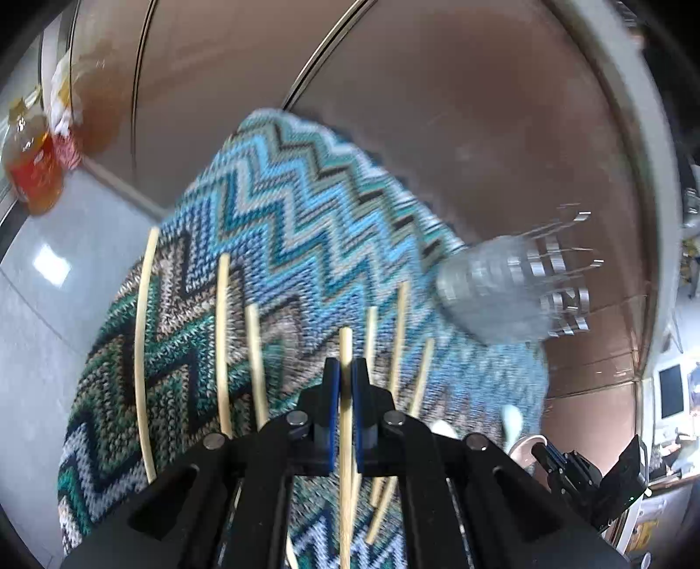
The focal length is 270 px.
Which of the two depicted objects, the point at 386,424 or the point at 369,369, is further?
the point at 369,369

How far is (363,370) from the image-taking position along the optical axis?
0.113 m

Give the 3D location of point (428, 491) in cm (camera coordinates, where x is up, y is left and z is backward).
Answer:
(-4.6, -1.9, -4.8)

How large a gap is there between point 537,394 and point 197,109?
2.264 feet

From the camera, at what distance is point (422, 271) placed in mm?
266

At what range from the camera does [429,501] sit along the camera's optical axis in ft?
0.147

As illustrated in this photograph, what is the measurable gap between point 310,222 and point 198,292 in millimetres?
101

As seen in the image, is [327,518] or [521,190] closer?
[327,518]

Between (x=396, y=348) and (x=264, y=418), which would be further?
(x=396, y=348)

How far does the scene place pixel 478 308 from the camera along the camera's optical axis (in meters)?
0.240

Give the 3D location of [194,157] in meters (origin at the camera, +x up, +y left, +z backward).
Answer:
(0.218, 0.242, -0.335)

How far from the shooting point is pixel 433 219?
306 millimetres

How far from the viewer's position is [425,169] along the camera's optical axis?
0.888 feet

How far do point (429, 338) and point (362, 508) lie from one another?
0.164 meters

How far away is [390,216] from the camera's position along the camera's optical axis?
260mm

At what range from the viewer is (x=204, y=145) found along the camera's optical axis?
1.021ft

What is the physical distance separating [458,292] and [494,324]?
2.18 inches

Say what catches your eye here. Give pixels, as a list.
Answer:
- bottle (33, 166)
